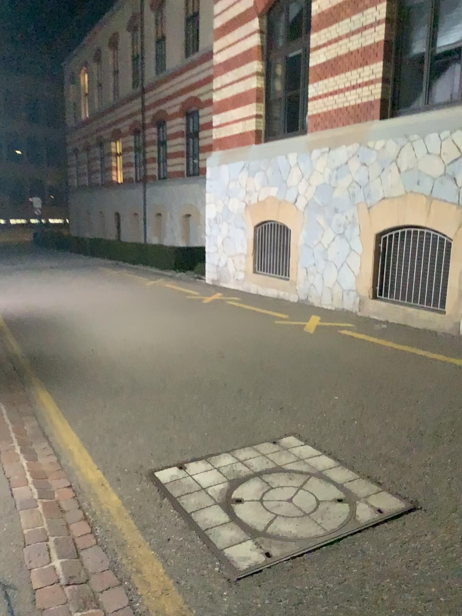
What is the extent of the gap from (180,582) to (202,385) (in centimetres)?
256

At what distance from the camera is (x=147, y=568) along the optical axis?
2.23m

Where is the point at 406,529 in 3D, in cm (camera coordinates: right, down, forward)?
(86, 111, 249)

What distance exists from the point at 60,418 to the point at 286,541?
7.29ft

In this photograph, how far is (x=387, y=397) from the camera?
4.28 m

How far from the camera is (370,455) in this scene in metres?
3.26

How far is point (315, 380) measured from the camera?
15.6ft

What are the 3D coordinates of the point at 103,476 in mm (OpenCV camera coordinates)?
(-753, 1042, 3037)

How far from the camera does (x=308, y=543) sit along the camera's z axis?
2.37 m

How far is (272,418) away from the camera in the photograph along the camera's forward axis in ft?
12.8

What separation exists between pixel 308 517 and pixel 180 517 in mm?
643

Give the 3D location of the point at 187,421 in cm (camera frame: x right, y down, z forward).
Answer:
(-32, 91, 387)

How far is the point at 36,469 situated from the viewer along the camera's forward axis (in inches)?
122

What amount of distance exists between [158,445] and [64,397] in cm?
133

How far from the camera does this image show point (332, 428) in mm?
3689

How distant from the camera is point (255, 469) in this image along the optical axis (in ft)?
10.0

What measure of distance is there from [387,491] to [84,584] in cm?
164
